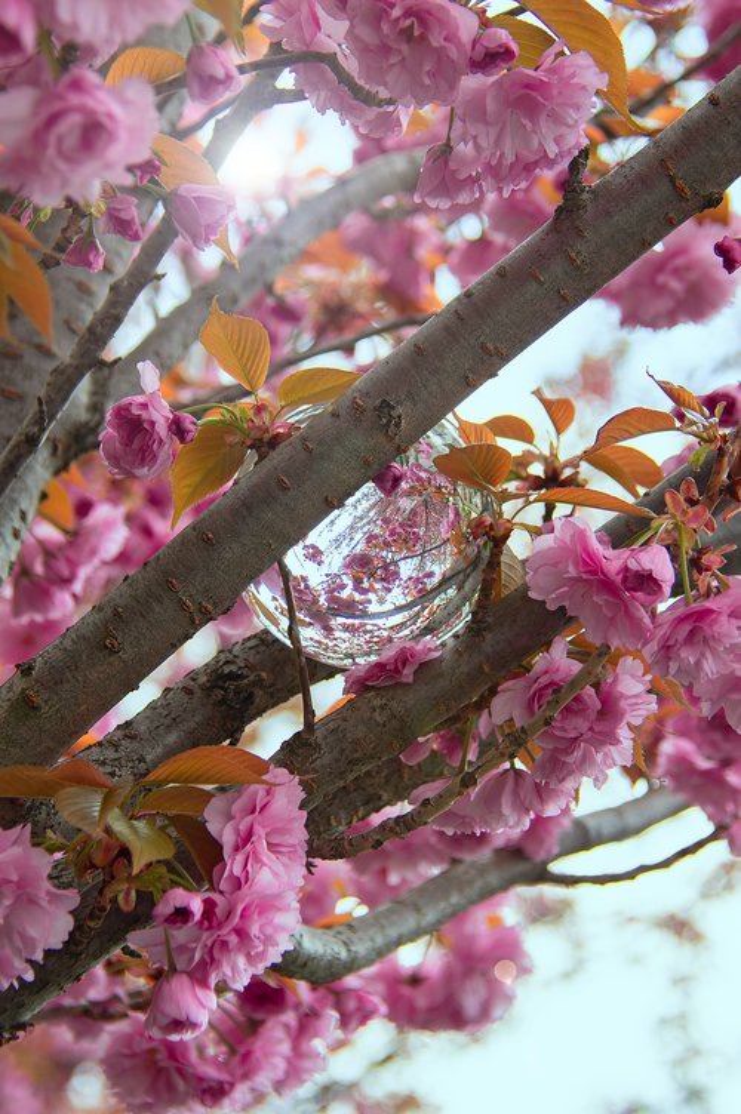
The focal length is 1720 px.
Estimate the distance from the camera to the hanging glass sphere.
A: 1390 mm B: 662 mm
Answer: B: 662 mm
Need the closer of the small blossom cluster at (x=230, y=907) and the tree branch at (x=457, y=895) to the camera.
A: the tree branch B: the small blossom cluster
Answer: B: the small blossom cluster
For this image, determine the depth of the twig at (x=467, y=775).
A: 669 mm B: 370 mm
Answer: A: 669 mm
What's the camera depth reading for the pink cherry blossom at (x=580, y=719)?
A: 653 mm B: 317 mm
Answer: A: 653 mm
Please compute the straight-line distance between the hanging glass sphere at (x=381, y=560) and the tree branch at (x=457, y=895).
A: 874 mm B: 182 mm C: 83 mm D: 399 mm
Answer: D: 399 mm
Measure the straight-line distance from pixel (x=344, y=808) to the small blossom cluster at (x=230, y=907).
A: 30 mm B: 52 mm C: 151 mm D: 88 mm
Answer: C: 151 mm
